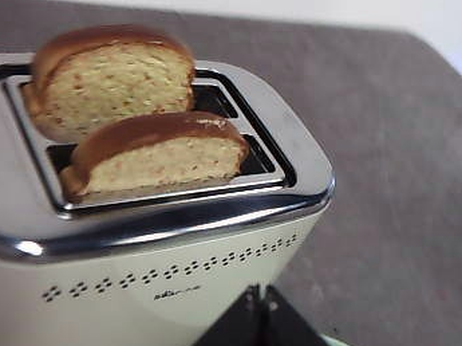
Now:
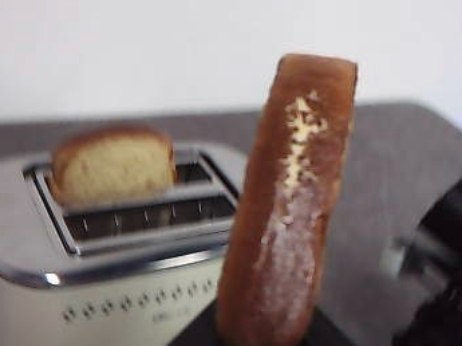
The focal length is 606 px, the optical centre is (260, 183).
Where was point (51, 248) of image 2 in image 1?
[31, 201]
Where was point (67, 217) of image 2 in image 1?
[50, 151]
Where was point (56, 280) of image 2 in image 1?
[38, 250]
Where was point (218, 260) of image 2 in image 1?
[247, 228]
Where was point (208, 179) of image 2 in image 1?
[230, 112]
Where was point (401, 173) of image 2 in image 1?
[398, 114]
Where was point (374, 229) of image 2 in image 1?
[372, 178]
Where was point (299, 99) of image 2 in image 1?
moved
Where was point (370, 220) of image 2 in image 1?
[368, 166]
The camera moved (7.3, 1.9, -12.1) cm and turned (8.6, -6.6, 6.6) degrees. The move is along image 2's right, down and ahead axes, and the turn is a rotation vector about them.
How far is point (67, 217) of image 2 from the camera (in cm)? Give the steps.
Same point in image 1: (50, 151)
Lens distortion: small
With the camera's turn undone = (50, 151) rotated by (-8.6, 6.6, -6.6) degrees = (127, 261)
Parallax in x = 127 − 67 = 60 px
Pixels from centre = 127 − 260 = -133 px
Depth = (focal length × move right − pixels from centre × move ahead) / parallax = (606 × 7.3 − (-133) × (-12.1)) / 60 = (4423.8 − 1609.3) / 60 = 2814.5 / 60 = 46.9 cm
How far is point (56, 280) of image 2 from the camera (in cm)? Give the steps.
Same point in image 1: (38, 250)
Lens distortion: small
With the camera's turn undone = (38, 250) rotated by (-8.6, 6.6, -6.6) degrees = (123, 362)
Parallax in y = 362 − 280 = 82 px
Pixels from centre = 362 − 183 = 179 px
Depth = (focal length × move down − pixels from centre × move ahead) / parallax = (606 × 1.9 − 179 × (-12.1)) / 82 = (1151.4 − (-2165.9)) / 82 = 3317.3 / 82 = 40.5 cm
